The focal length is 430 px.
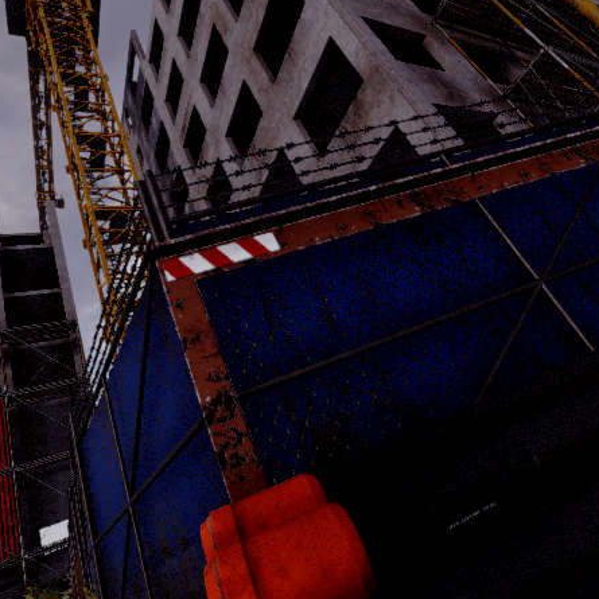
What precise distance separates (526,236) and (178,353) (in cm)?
234

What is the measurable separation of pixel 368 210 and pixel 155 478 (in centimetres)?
220

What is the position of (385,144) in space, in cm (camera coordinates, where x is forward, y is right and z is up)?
(1139, 229, 414)

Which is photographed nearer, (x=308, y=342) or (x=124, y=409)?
(x=308, y=342)

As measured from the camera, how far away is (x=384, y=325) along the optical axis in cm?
243

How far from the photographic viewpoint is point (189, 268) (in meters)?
2.05

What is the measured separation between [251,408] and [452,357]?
1.11m

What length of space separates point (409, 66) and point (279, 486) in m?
12.6

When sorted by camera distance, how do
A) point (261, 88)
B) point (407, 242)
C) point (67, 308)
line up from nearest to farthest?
1. point (407, 242)
2. point (261, 88)
3. point (67, 308)

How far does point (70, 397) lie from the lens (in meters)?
26.3

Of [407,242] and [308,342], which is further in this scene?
[407,242]

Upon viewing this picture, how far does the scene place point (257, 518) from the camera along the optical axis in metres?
1.37

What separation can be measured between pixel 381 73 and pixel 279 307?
10.7m

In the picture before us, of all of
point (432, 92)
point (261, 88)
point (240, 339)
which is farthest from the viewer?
point (261, 88)

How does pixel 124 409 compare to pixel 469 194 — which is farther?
pixel 124 409

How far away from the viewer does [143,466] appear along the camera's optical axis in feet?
10.9

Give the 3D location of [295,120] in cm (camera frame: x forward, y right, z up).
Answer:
(1465, -14, 617)

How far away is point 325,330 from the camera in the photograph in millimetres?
2378

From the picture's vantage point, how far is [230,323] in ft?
7.57

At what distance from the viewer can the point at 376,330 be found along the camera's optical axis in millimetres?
2411

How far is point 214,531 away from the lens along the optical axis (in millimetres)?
1347

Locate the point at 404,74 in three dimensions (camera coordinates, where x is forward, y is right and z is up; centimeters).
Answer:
(1108, 273, 586)

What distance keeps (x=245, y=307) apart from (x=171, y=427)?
3.29ft
